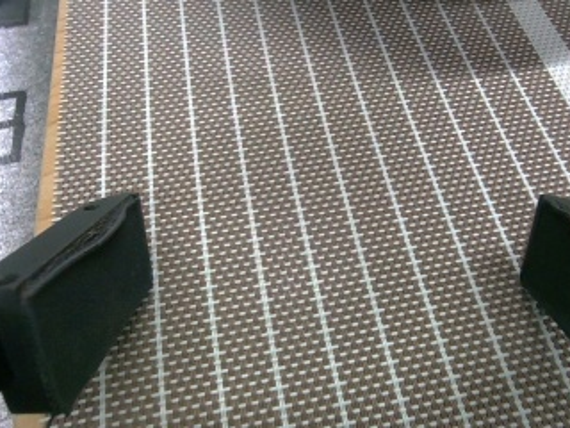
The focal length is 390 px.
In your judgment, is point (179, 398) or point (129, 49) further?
point (129, 49)

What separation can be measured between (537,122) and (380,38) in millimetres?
56

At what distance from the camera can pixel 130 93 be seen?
0.395 ft

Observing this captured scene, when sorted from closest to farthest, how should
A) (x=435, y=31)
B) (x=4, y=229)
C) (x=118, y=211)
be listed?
(x=118, y=211)
(x=435, y=31)
(x=4, y=229)

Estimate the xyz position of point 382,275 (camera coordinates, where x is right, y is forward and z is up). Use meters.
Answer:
(0.024, 0.094, -0.015)

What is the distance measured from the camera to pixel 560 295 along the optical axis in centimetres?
7.3

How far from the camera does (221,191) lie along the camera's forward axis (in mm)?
106

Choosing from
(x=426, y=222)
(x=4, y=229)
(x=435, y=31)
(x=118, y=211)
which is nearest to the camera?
(x=118, y=211)

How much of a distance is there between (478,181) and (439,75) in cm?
3.9

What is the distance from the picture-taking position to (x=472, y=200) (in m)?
0.102

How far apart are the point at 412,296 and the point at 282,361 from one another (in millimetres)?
34

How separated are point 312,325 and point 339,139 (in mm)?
53

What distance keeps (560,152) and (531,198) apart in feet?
0.063

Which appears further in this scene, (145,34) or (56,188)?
(145,34)

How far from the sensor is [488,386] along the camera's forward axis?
0.083m

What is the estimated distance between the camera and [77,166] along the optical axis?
110 millimetres

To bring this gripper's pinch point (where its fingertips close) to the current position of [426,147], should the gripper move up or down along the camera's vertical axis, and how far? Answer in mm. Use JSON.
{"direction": "up", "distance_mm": 26}

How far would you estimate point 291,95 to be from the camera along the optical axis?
0.118m

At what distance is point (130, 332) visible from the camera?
3.61 inches

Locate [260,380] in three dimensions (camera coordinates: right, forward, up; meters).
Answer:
(-0.005, 0.086, -0.037)

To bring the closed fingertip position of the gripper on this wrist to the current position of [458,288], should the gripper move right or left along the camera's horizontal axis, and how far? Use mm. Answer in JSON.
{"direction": "right", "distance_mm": 25}

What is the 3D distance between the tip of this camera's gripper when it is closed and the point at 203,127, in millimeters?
52

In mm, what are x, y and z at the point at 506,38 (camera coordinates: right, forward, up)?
(75, 125, 60)

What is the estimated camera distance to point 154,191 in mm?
106

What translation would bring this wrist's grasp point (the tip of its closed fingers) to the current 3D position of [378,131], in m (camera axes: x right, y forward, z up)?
(0.009, 0.000, 0.031)

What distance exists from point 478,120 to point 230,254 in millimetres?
82

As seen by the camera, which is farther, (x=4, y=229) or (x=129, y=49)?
(x=4, y=229)
